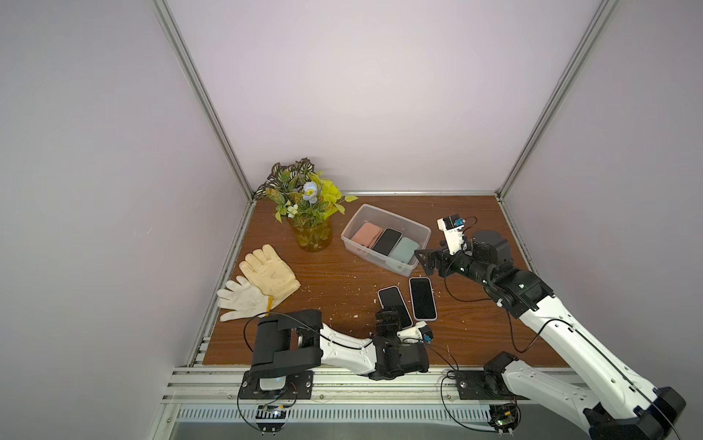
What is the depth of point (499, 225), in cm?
112.8
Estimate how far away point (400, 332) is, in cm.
73.0
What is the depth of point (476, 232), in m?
0.562
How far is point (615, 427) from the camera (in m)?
0.390
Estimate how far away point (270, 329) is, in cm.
46.9
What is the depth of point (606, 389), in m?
0.400
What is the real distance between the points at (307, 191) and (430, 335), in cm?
57.3
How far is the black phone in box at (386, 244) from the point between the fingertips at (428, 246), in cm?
32.9
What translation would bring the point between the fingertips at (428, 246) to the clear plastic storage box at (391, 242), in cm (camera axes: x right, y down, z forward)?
-6.4, 1.7, 31.8
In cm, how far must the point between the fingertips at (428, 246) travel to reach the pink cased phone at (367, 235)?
37.1
